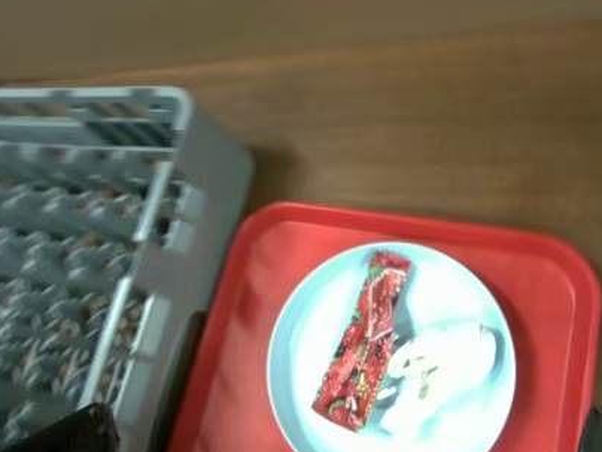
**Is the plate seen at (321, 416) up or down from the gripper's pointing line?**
down

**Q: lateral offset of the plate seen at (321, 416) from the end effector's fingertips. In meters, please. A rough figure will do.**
left by 0.02 metres

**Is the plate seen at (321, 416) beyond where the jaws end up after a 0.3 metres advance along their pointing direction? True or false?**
false

